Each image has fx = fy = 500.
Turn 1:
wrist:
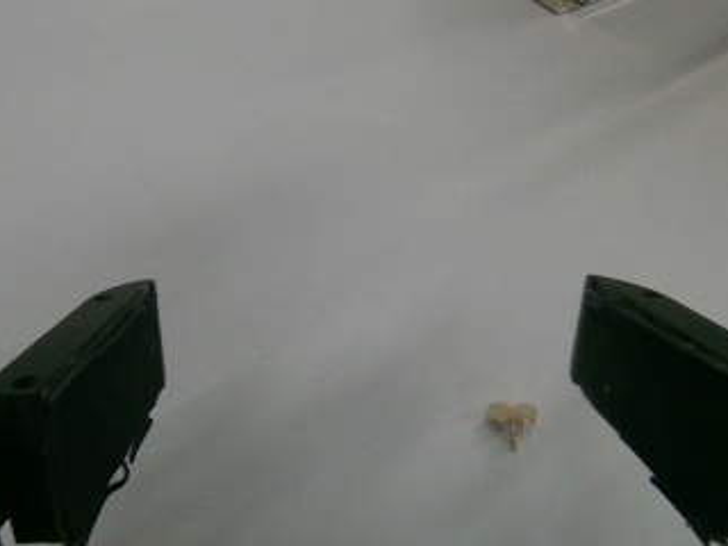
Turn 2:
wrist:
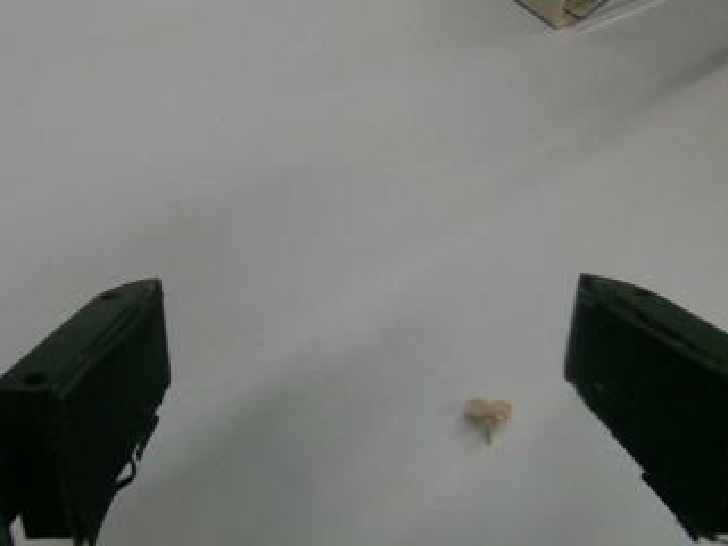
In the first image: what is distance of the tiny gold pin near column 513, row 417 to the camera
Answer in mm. The estimated depth of the tiny gold pin near column 513, row 417 from the camera is 132 mm.
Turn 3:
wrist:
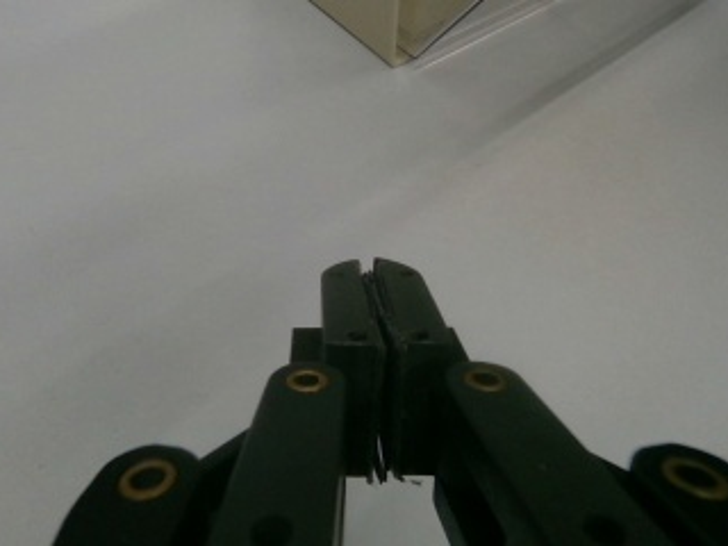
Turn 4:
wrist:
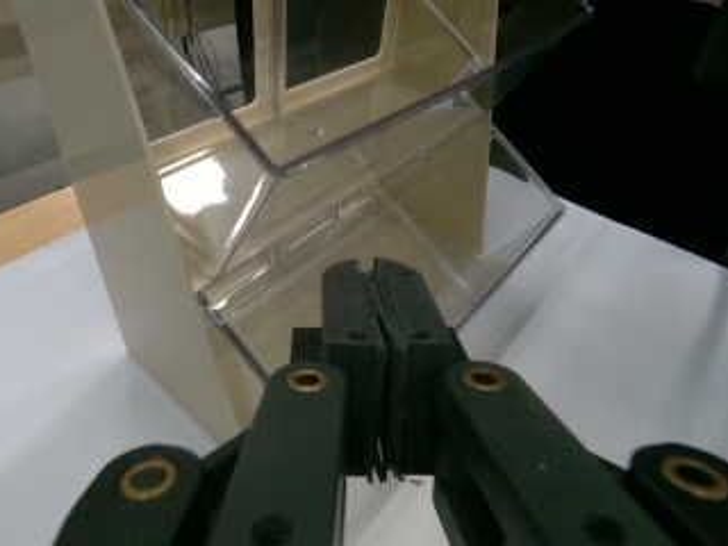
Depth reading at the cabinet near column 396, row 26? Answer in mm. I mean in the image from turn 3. The cabinet near column 396, row 26 has a depth from the camera of 240 mm.
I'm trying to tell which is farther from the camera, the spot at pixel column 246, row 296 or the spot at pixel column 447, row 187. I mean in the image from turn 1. Comparing the spot at pixel column 447, row 187 and the spot at pixel column 246, row 296, the more distant object is the spot at pixel column 447, row 187.
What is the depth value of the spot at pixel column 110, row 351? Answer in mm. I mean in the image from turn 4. The spot at pixel column 110, row 351 has a depth from the camera of 319 mm.
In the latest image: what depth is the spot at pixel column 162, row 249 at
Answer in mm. Seen from the camera, the spot at pixel column 162, row 249 lies at a depth of 197 mm.
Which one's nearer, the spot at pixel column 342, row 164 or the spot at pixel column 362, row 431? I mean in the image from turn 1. Comparing the spot at pixel column 342, row 164 with the spot at pixel column 362, row 431, the nearer to the camera is the spot at pixel column 362, row 431.
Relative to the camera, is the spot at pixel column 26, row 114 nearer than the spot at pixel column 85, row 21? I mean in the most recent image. no
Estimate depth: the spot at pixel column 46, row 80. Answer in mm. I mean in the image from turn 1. In camera coordinates, the spot at pixel column 46, row 80 has a depth of 183 mm.
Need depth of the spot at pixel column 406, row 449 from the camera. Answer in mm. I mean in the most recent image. The spot at pixel column 406, row 449 appears at a camera distance of 81 mm.
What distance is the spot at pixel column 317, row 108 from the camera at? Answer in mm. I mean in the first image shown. The estimated depth of the spot at pixel column 317, row 108 from the camera is 193 mm.
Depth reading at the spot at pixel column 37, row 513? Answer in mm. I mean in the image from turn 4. Along the camera's viewing axis, the spot at pixel column 37, row 513 is 242 mm out.
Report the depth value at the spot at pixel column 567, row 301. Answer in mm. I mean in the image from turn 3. The distance between the lens and the spot at pixel column 567, row 301 is 201 mm.
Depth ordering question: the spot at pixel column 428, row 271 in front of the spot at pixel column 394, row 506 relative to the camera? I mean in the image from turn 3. no
